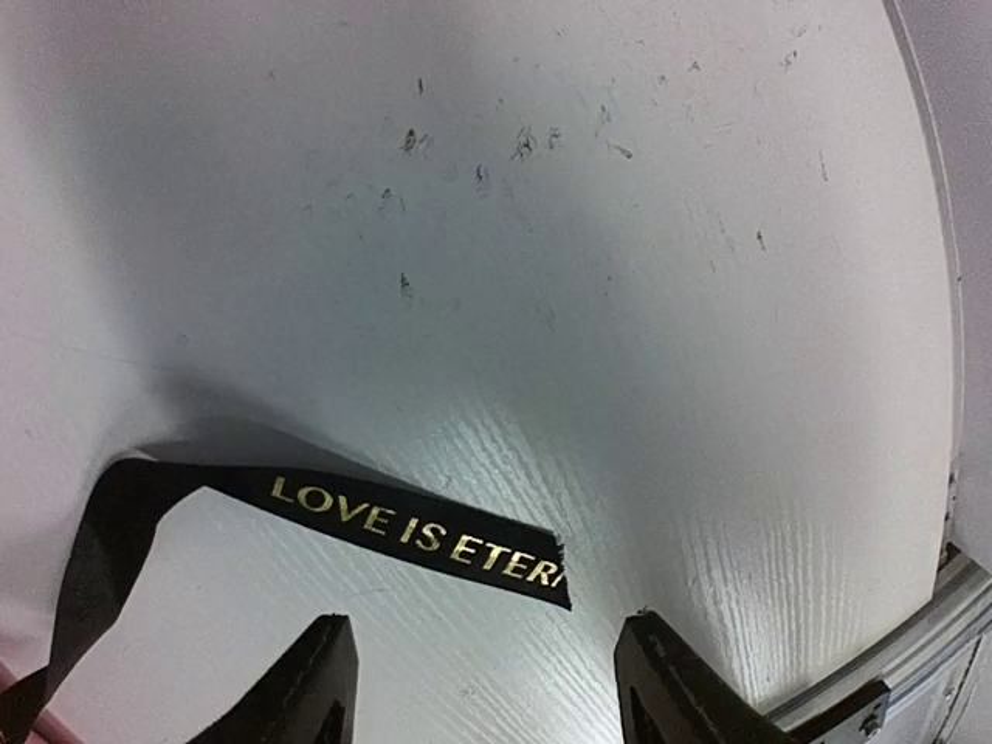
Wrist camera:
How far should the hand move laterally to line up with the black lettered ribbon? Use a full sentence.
To line the gripper up with the black lettered ribbon, it needs to move 1.8 centimetres to the left.
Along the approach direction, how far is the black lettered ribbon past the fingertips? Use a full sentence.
The gripper's remaining advance to be level with the black lettered ribbon is 5.1 centimetres.
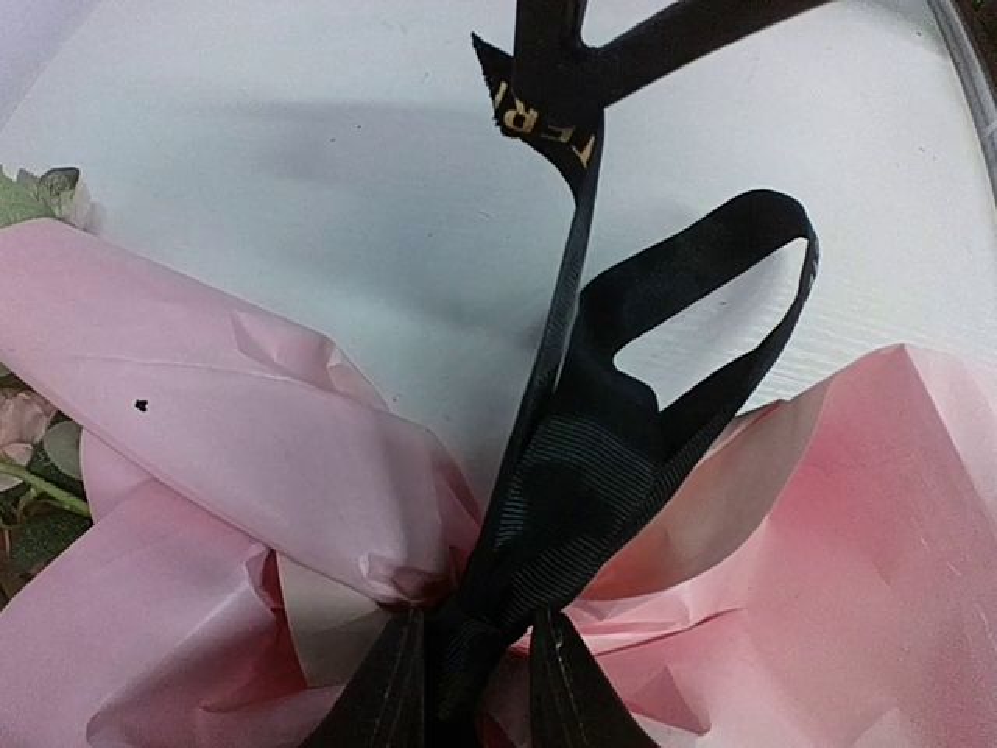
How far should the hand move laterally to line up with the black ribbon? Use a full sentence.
To line the gripper up with the black ribbon, it needs to move 1.9 centimetres to the right.
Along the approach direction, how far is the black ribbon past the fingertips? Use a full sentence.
The gripper's remaining advance to be level with the black ribbon is 1.2 centimetres.
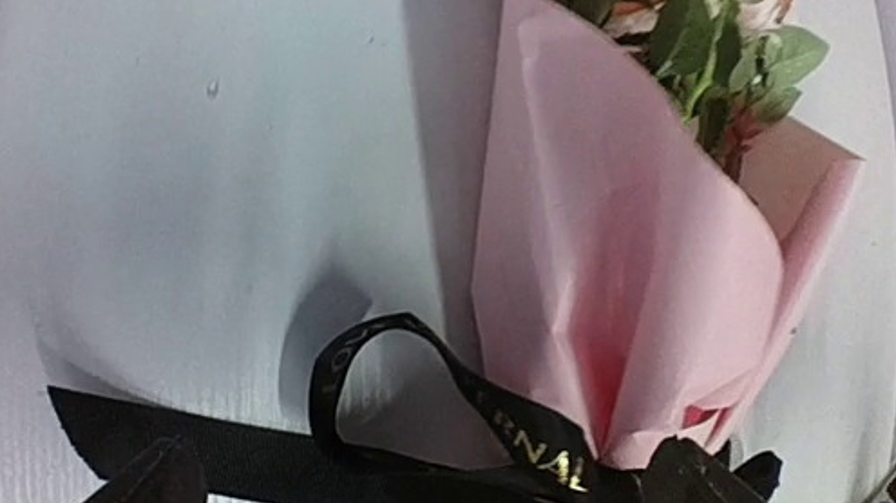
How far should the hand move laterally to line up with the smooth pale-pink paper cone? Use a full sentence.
To line the gripper up with the smooth pale-pink paper cone, it needs to move 5.9 centimetres to the right.
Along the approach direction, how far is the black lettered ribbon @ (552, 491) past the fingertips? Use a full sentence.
The gripper's remaining advance to be level with the black lettered ribbon is 5.0 centimetres.
